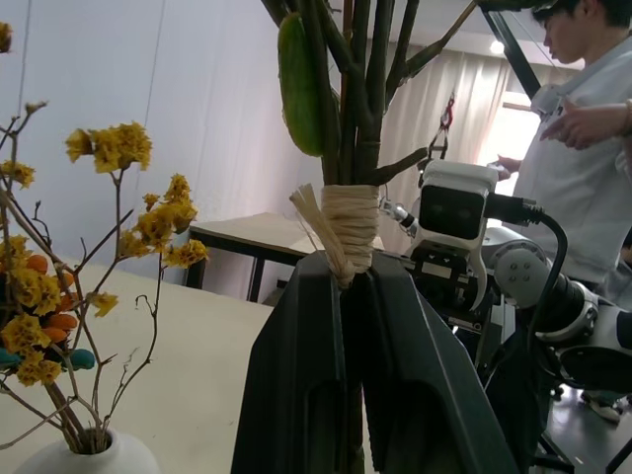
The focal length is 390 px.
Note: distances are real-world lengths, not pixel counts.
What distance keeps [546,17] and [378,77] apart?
1207 millimetres

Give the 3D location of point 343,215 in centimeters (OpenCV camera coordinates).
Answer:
(0.6, -0.5, 8.5)

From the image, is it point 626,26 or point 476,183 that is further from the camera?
point 626,26

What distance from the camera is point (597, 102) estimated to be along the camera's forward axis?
36.29 inches

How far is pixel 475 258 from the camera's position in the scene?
0.258 m

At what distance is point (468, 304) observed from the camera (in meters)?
0.261

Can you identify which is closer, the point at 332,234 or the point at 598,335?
the point at 332,234

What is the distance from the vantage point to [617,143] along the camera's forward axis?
906mm

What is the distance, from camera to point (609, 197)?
36.51 inches

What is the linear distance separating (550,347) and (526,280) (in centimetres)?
7.5

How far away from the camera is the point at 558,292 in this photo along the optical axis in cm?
32.5

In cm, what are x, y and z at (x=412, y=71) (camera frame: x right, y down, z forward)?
(2.2, -3.8, 8.6)

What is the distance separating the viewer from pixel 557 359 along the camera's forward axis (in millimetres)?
345

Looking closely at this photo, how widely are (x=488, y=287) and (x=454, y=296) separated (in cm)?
5.0

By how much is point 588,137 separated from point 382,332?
1.040 m

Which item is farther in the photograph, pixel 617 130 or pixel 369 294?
pixel 617 130

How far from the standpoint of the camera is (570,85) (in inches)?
38.03

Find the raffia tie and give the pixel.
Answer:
[351,220]
